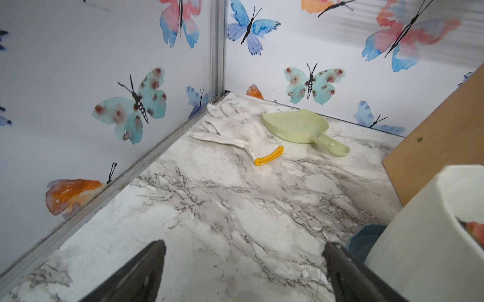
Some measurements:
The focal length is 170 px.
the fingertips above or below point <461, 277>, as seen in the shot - above
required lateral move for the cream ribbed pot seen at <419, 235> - right
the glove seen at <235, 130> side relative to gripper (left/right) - left
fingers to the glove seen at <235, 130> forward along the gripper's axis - 9.9 inches
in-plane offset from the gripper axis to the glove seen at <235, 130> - left 0.7 inches, then down 0.9 inches
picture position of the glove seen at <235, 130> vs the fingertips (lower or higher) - higher
